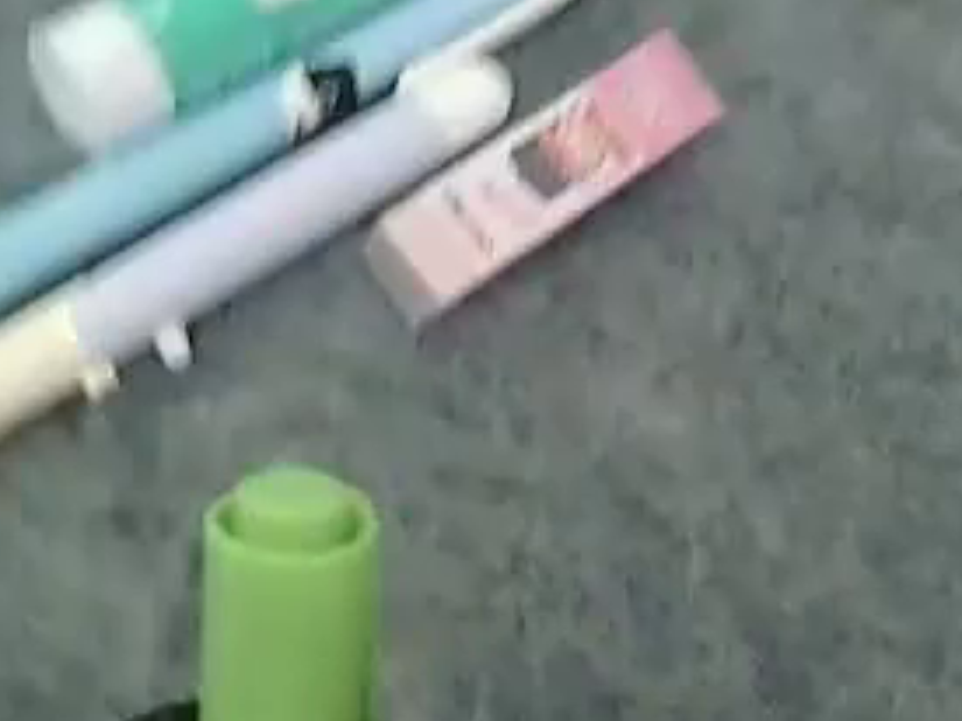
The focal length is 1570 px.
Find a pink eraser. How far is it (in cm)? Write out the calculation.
Location: (543, 176)
Endpoints: (511, 132), (574, 225)
Size in pixels = √((574 − 511)² + (225 − 132)²) = 112 px
Real size ≈ 1.7 cm
Distance from the camera = focal length × real size ÷ size in pixels = 1570 × 1.7 ÷ 112 = 23.8 cm
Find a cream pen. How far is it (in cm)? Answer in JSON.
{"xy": [78, 344], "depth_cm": 21.7}
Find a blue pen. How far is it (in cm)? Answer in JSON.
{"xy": [253, 117], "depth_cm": 23.0}
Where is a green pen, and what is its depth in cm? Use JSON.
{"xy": [288, 642], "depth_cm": 12.3}
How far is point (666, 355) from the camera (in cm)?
24.6
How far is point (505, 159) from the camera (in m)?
0.234
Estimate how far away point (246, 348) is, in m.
0.228
